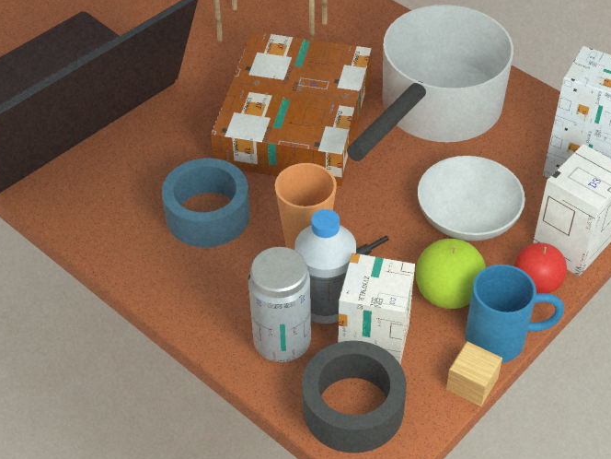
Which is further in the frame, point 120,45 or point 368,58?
point 368,58

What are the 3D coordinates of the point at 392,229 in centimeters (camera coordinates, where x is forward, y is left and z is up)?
(135.9, -10.7, -0.1)

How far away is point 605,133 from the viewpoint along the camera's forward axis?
4.309 feet

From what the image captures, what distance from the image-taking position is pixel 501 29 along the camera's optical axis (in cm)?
146.0

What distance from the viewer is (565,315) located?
1272mm

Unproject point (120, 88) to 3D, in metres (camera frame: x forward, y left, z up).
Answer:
(1.416, 0.236, 0.180)

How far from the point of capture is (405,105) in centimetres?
135.5

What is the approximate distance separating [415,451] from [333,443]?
0.285ft

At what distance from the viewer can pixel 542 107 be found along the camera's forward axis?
149.8cm

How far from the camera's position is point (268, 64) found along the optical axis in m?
1.471

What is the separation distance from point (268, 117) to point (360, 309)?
352 mm

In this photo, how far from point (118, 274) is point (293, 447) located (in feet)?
1.015

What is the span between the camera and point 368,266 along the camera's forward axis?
46.42 inches

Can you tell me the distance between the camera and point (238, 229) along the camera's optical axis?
134.7 cm

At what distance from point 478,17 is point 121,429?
982mm

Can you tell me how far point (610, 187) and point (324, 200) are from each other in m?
0.329

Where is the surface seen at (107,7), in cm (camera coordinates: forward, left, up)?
(164.7, 29.3, 32.7)

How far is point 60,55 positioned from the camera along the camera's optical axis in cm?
156.0

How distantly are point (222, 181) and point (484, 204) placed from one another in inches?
12.95
